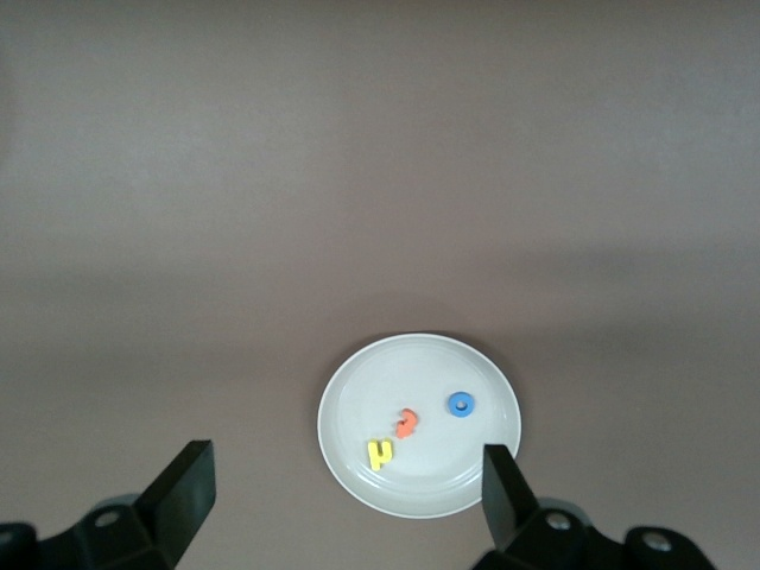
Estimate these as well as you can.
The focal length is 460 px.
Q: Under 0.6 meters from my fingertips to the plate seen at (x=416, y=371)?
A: yes
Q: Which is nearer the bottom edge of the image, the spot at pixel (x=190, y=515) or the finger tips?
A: the spot at pixel (x=190, y=515)
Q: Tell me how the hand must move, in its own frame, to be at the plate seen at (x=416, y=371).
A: right: 0.046 meters, down: 0.057 meters, forward: 0.287 meters
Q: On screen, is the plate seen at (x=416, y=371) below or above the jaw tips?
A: above
